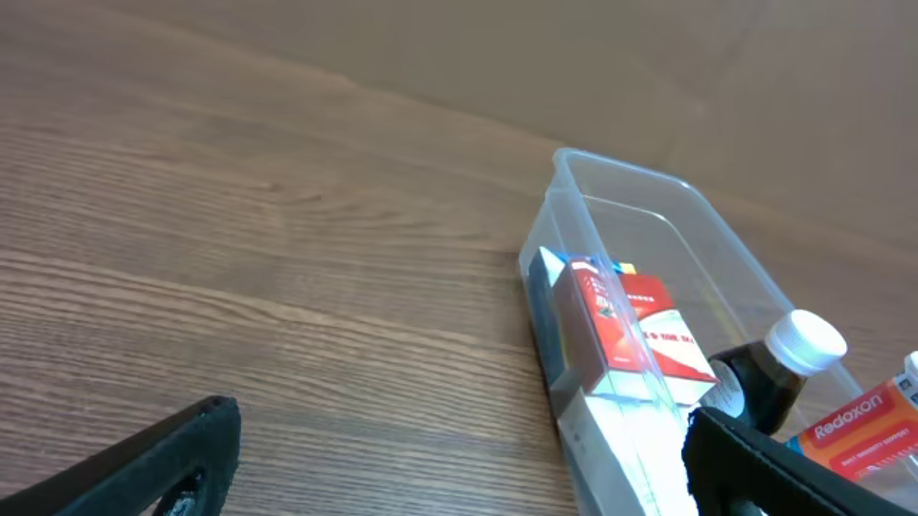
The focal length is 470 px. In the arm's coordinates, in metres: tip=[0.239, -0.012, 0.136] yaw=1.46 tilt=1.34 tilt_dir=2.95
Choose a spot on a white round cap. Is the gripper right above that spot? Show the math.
White round cap: pixel (805, 341)
Spot straight below the gripper: below the picture
Error right in the picture: about 0.199 m
Error up in the picture: about 0.104 m
Picture right, in the arm's axes = (cos(yaw), sin(yaw)) = (cos(1.46), sin(1.46)) = (0.111, 0.994)
Picture up, in the arm's axes = (-sin(yaw), cos(yaw)) = (-0.994, 0.111)
Move = error right * picture right + error up * picture up = 0.199 * (0.111, 0.994) + 0.104 * (-0.994, 0.111) = (-0.081, 0.209) m
New position = tip + move = (0.239, -0.012) + (-0.081, 0.209) = (0.158, 0.197) m
Distance to move = sqrt((-0.081)^2 + 0.209^2) = 0.224 m
Lined up (within 0.02 m)? 0.224 >= 0.02, so no
